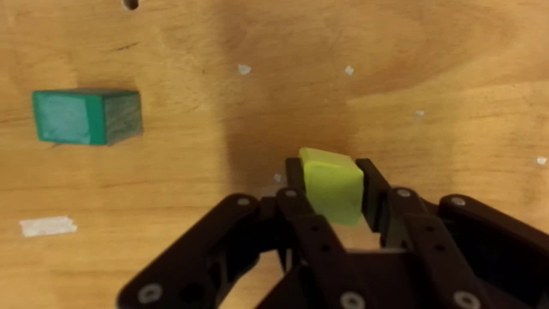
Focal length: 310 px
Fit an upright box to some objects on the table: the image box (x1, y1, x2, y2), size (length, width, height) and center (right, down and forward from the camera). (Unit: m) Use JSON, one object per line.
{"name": "green block", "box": [33, 88, 142, 145], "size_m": [0.039, 0.028, 0.041], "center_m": [-0.103, -0.025, 0.182]}

